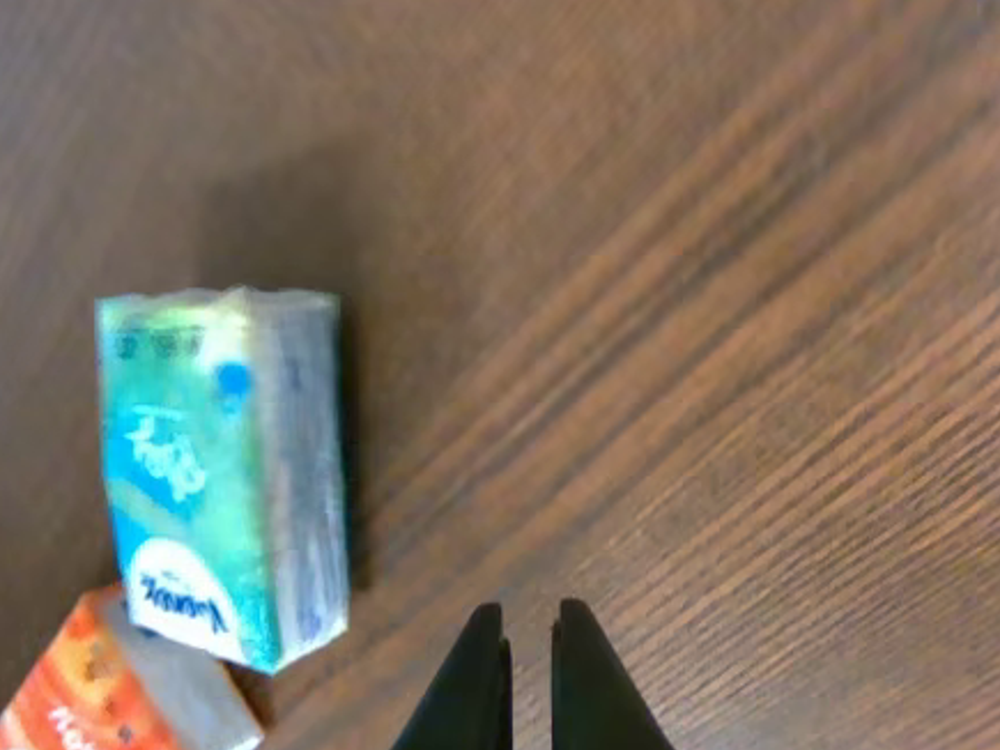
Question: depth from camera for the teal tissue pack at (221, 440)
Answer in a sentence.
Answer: In camera coordinates, the teal tissue pack at (221, 440) has a depth of 14 centimeters.

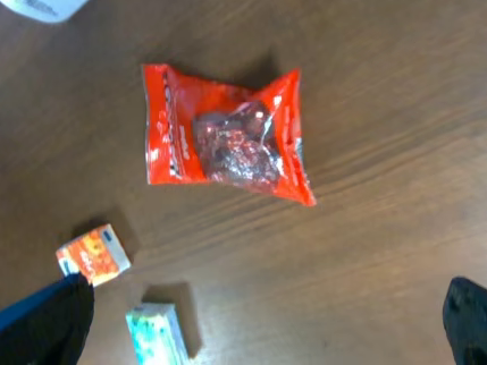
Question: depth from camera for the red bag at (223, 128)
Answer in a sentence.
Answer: In camera coordinates, the red bag at (223, 128) has a depth of 29 centimeters.

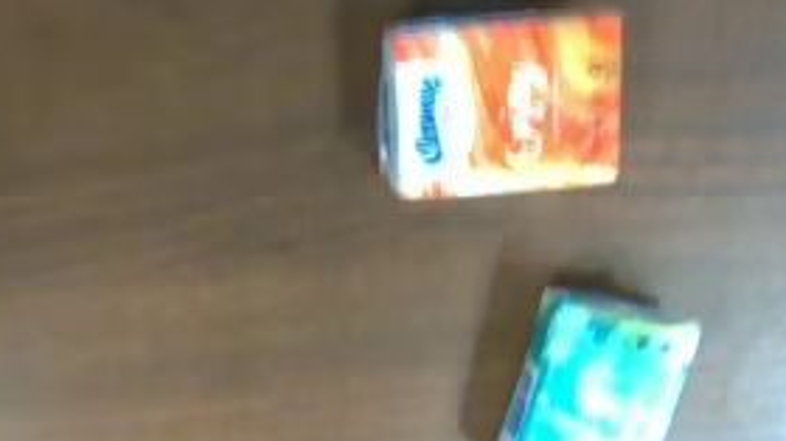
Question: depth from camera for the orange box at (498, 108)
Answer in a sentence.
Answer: In camera coordinates, the orange box at (498, 108) has a depth of 30 centimeters.

